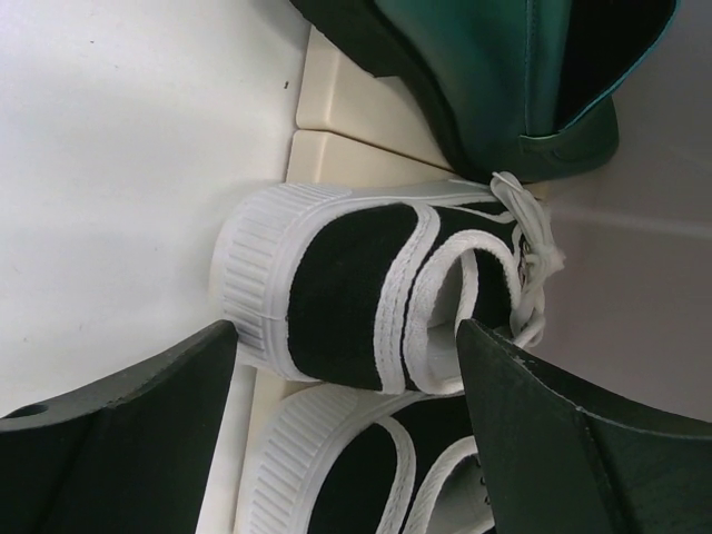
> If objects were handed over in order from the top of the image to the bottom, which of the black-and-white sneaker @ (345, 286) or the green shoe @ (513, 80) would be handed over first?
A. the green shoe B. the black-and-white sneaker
A
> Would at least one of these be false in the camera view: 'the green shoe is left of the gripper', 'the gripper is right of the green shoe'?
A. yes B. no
A
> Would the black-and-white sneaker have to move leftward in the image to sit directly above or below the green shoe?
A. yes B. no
B
